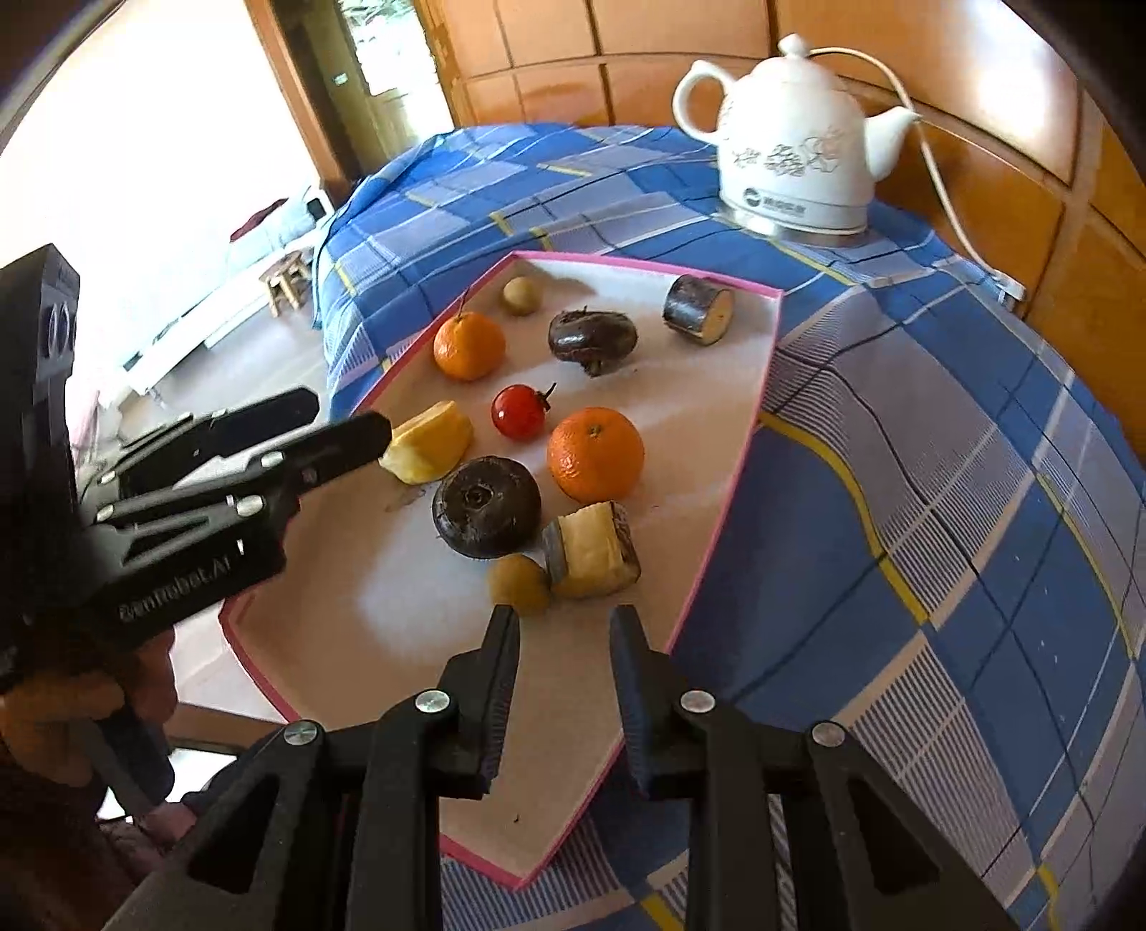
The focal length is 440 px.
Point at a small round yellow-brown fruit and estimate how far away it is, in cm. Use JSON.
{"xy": [515, 580], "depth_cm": 15.6}
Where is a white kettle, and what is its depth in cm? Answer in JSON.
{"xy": [801, 160], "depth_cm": 22.7}
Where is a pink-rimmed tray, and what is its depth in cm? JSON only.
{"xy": [364, 619], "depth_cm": 18.1}
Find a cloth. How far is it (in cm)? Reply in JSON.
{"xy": [929, 567], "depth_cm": 14.8}
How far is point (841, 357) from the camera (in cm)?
19.6
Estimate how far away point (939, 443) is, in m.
0.176
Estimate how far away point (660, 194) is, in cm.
35.4
